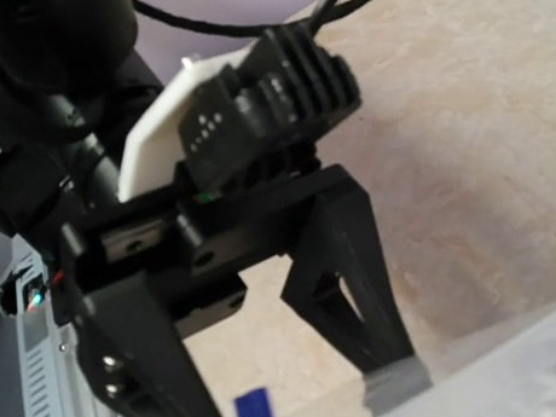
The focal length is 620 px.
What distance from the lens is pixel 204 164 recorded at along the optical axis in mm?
166

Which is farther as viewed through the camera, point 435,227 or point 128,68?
point 435,227

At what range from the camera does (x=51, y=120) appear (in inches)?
9.29

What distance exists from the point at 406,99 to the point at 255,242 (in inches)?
14.45

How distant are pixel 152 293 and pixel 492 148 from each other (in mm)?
355

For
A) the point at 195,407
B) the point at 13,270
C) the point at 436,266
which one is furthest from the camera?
the point at 13,270

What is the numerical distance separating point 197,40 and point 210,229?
603mm

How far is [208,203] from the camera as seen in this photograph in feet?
0.68

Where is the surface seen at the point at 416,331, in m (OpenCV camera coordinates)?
(0.089, 0.080, 0.391)

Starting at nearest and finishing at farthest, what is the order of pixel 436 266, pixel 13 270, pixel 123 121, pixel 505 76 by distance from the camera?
pixel 123 121 → pixel 436 266 → pixel 505 76 → pixel 13 270

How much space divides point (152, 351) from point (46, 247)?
438 mm

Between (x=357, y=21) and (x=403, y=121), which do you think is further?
(x=357, y=21)

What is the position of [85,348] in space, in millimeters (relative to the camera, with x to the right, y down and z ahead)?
(-63, 46, 196)

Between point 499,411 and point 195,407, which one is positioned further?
point 195,407

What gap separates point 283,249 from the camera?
9.60 inches

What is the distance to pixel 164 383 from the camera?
0.17m

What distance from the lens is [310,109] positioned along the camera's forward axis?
138mm

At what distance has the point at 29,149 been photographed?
20.22 inches

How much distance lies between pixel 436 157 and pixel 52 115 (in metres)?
0.33

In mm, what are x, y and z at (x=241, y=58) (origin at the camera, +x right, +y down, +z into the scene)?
(-9, -37, 150)

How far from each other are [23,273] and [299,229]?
49.2cm

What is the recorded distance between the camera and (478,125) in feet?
1.60

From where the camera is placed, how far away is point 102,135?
235 mm
